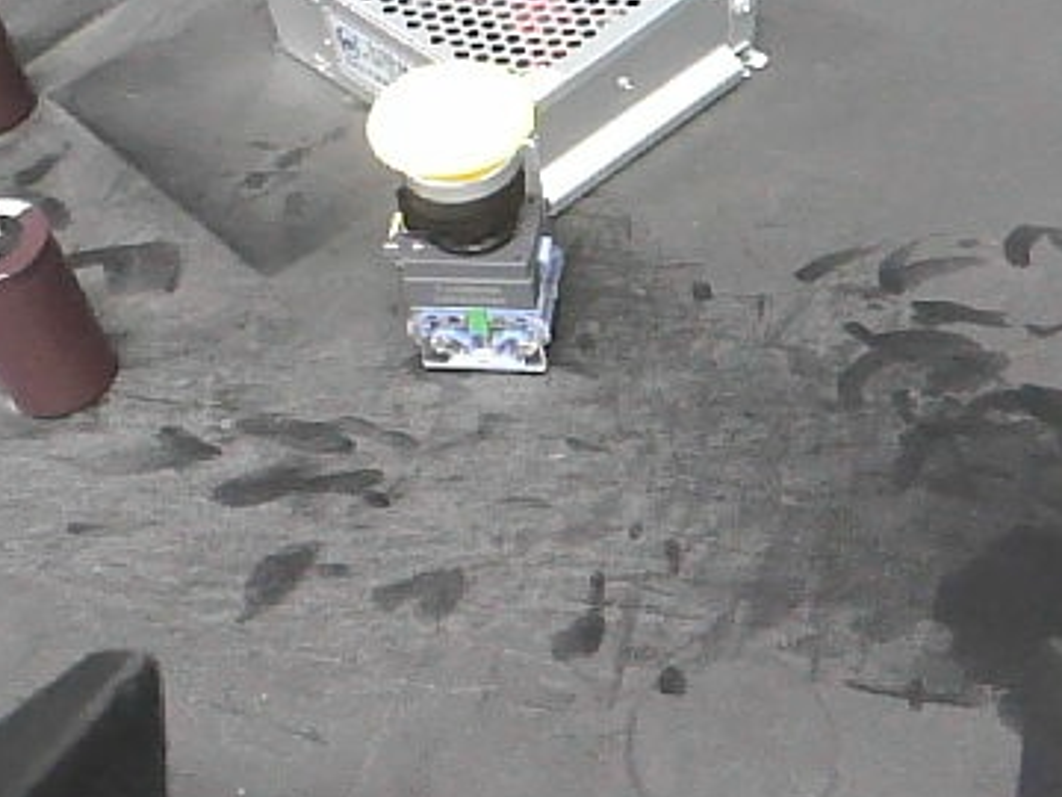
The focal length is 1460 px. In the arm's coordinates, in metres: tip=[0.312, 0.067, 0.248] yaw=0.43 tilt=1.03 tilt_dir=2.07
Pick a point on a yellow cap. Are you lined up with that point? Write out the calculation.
Yellow cap: pixel (452, 122)
Where the gripper would land if lowered vertically: below the image
Error right in the image: about -0.043 m
Error up in the image: about 0.201 m
Image right, in the arm's axes = (cos(yaw), sin(yaw)) = (cos(0.43), sin(0.43)) = (0.909, 0.417)
Image up, in the arm's axes = (-sin(yaw), cos(yaw)) = (-0.417, 0.909)
Move = error right * image right + error up * image up = -0.043 * (0.909, 0.417) + 0.201 * (-0.417, 0.909) = (-0.123, 0.165) m
New position = tip + move = (0.312, 0.067) + (-0.123, 0.165) = (0.189, 0.232) m
Distance to move = sqrt((-0.123)^2 + 0.165^2) = 0.206 m
Lined up (within 0.02 m)? 0.206 >= 0.02, so no
